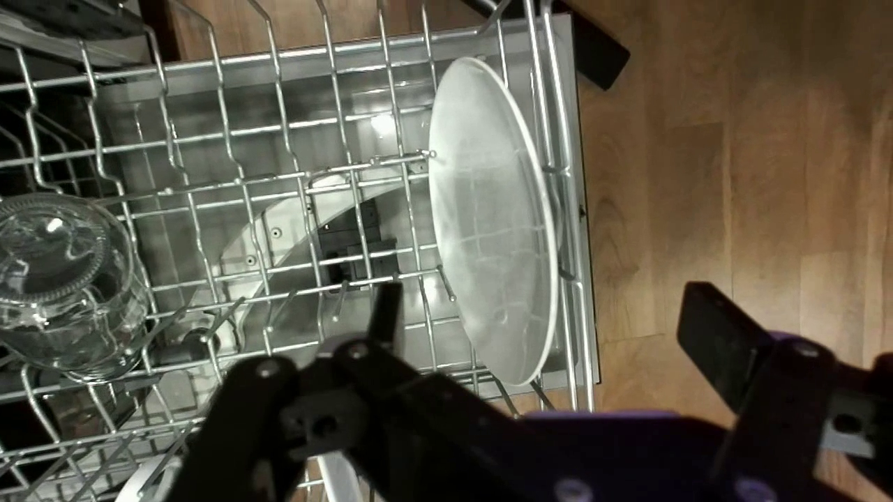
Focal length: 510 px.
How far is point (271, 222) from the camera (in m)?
0.424
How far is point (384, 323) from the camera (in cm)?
13.1
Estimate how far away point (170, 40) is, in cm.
83.4
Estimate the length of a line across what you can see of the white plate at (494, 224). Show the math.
True size ≈ 18.8 cm
Edges: (462, 58), (523, 383)
Size in pixels = √((523 − 462)² + (383 − 58)²) = 331 px
